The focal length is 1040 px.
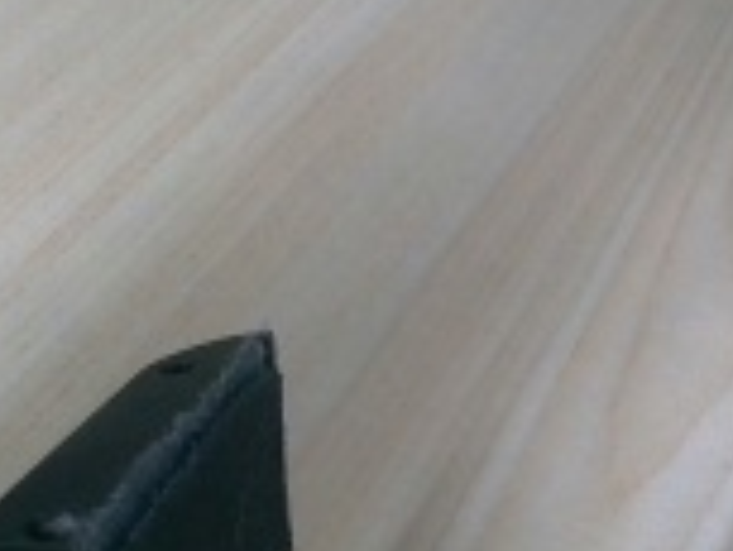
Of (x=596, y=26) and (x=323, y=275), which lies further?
(x=596, y=26)

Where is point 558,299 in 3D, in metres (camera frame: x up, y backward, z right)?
(-0.003, -0.145, 0.027)

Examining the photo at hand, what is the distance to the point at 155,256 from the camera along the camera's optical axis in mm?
150

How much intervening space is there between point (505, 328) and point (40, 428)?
0.06m

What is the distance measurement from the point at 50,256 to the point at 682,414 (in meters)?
0.09

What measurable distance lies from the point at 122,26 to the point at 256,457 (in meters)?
0.10

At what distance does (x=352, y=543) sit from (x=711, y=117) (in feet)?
0.29

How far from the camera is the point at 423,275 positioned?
0.15 metres

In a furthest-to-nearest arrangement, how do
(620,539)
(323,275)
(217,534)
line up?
(323,275) > (620,539) > (217,534)

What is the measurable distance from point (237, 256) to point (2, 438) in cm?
3.7

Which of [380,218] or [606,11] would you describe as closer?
[380,218]

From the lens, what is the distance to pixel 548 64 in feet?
0.55

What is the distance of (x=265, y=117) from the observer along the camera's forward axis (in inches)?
6.40

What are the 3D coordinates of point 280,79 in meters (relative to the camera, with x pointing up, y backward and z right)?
(0.030, -0.167, -0.012)

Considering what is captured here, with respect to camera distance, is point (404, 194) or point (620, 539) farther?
point (404, 194)

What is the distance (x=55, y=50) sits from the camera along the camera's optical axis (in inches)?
6.69

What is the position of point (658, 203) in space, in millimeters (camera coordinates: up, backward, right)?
(11, -153, 44)

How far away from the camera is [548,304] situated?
0.474 ft

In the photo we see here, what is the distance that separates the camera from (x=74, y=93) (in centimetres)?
16.5

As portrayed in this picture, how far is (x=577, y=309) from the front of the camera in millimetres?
144

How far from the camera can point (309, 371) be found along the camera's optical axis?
0.460ft

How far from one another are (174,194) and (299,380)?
35 mm

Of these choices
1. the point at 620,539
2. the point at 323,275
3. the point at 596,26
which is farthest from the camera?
the point at 596,26
